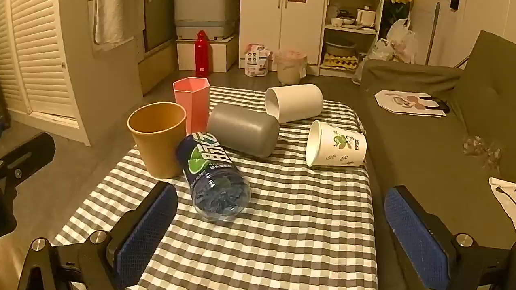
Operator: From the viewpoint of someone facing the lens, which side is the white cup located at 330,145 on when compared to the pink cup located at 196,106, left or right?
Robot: left
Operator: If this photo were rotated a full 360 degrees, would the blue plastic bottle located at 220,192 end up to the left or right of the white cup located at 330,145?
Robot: left
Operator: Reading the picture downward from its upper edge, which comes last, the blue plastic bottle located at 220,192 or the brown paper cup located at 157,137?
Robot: the blue plastic bottle
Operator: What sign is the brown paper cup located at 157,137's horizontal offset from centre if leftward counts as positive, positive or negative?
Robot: positive
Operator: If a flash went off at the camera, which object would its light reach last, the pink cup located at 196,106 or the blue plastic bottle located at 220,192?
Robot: the pink cup
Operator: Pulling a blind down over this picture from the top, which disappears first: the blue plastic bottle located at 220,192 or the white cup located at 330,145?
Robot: the white cup
